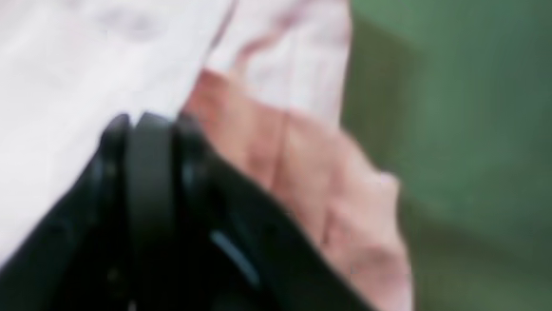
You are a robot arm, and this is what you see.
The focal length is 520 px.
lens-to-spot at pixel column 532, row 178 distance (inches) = 8
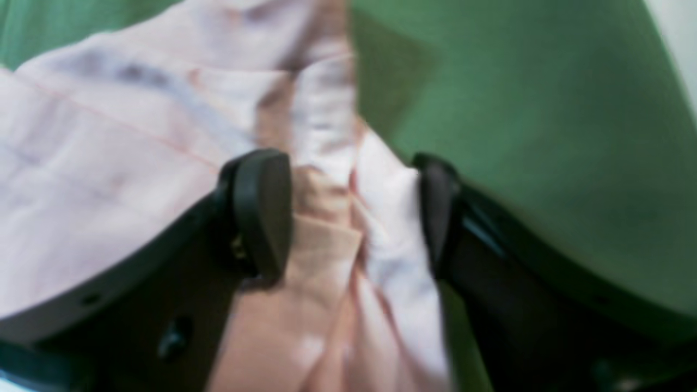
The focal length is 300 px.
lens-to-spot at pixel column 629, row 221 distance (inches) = 4
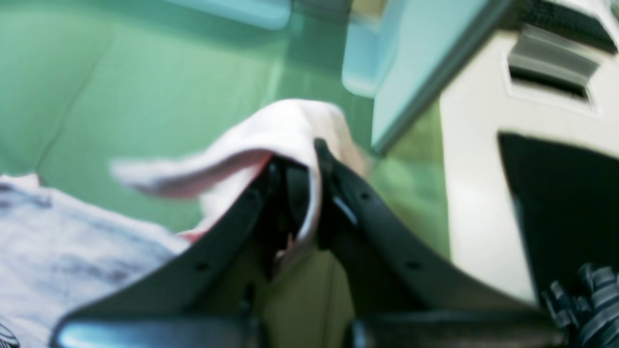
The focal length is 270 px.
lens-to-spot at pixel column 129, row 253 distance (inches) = 12
